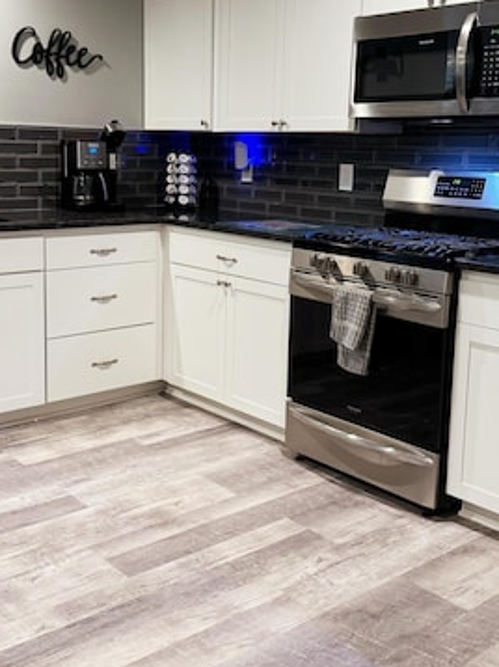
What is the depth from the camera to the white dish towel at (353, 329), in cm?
303.3
